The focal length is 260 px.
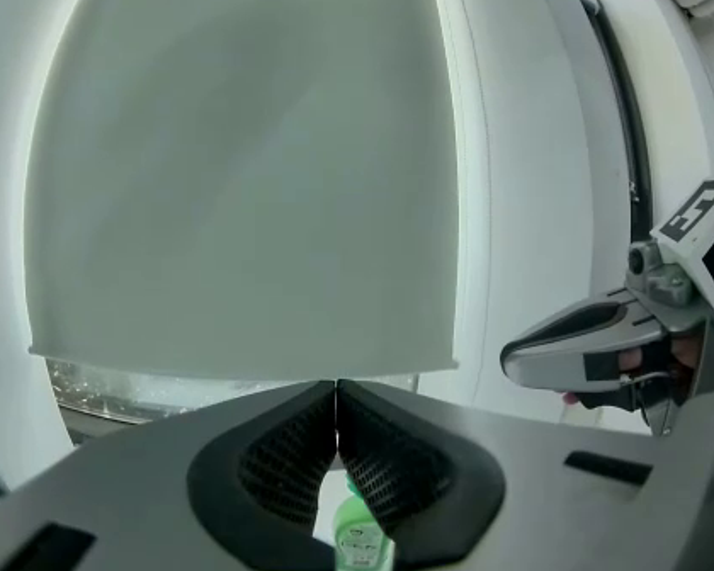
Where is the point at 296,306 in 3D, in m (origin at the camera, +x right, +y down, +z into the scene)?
(-0.086, 0.031, 0.361)

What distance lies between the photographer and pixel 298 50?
292 millimetres

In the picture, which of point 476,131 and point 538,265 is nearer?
point 538,265

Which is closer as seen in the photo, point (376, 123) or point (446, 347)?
point (376, 123)

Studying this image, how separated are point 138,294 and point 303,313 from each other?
0.257m

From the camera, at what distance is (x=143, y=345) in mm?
325

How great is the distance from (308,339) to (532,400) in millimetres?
330

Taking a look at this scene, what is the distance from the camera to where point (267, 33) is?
0.276m

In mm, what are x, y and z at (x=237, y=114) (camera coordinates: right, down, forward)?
(-170, -243, 296)

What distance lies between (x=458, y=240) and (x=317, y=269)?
228 millimetres

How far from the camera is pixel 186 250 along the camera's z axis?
317 mm

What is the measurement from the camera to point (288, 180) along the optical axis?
329 mm

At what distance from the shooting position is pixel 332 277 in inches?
14.36

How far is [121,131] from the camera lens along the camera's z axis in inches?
10.25

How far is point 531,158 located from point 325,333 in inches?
14.80

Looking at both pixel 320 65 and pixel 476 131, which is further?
pixel 476 131

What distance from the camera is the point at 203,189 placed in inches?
12.09

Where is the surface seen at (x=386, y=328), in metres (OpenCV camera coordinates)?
(0.046, 0.067, 0.395)

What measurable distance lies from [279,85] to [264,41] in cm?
9.1

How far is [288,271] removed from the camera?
0.351 meters

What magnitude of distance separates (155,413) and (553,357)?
852mm
